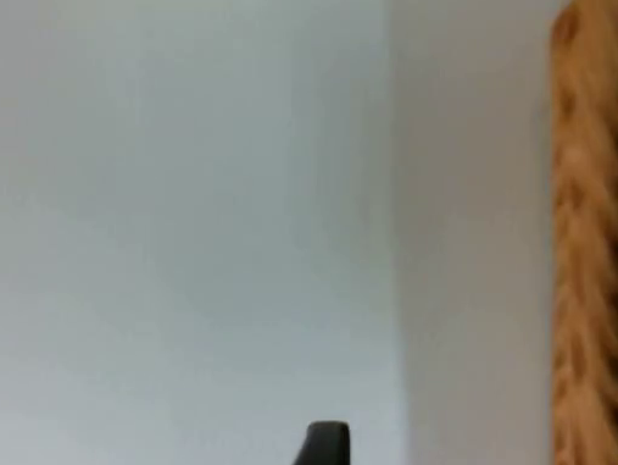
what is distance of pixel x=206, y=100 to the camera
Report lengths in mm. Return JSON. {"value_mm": 202}
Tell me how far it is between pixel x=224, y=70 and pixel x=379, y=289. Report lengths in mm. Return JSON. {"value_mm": 73}
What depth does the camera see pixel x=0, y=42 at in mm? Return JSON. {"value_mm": 195}
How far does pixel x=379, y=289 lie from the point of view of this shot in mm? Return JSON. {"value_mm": 211}
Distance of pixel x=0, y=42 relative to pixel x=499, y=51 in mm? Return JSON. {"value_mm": 131}
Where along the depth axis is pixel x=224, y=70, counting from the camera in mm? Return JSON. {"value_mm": 202}
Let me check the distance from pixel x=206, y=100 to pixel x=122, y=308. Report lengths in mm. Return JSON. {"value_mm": 60}
